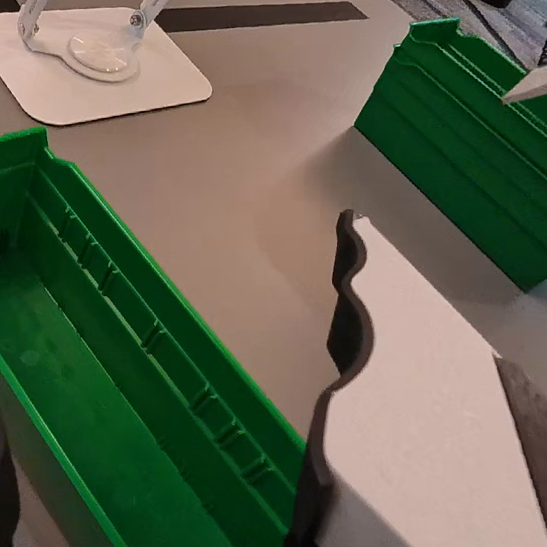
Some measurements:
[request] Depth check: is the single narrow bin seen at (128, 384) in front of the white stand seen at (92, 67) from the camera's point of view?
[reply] yes
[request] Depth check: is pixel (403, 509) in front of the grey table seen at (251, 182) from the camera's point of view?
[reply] yes
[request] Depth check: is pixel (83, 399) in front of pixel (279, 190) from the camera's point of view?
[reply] yes
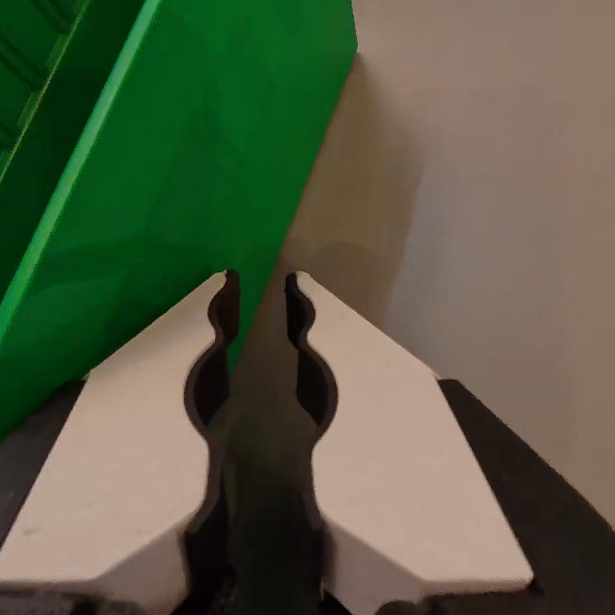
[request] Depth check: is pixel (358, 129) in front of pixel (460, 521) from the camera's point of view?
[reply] no
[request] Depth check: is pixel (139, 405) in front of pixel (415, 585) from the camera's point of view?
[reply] no
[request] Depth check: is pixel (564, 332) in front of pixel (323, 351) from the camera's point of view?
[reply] no
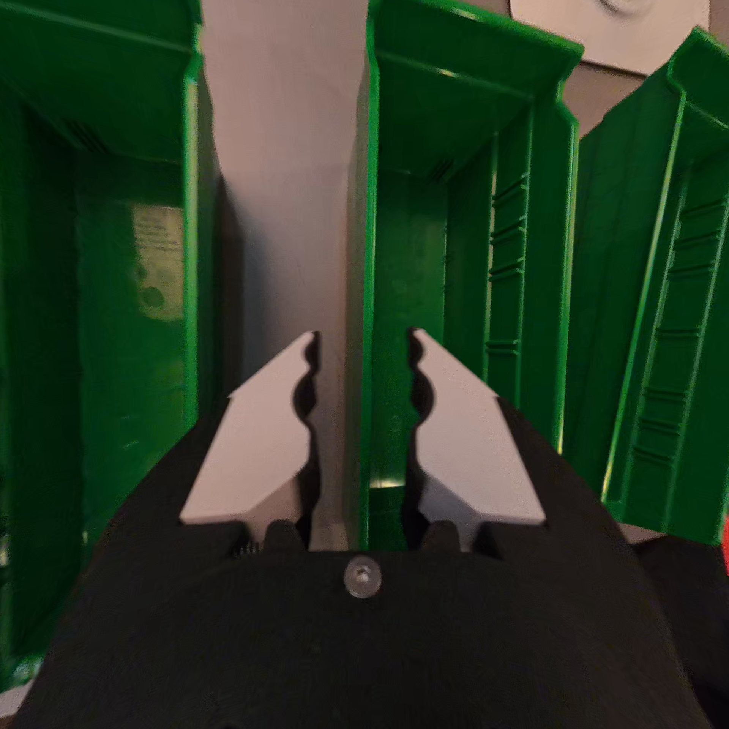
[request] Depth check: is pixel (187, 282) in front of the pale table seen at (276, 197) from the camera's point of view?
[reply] yes
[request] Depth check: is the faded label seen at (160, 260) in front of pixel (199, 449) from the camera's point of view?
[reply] no
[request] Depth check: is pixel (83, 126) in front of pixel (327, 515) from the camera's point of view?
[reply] yes
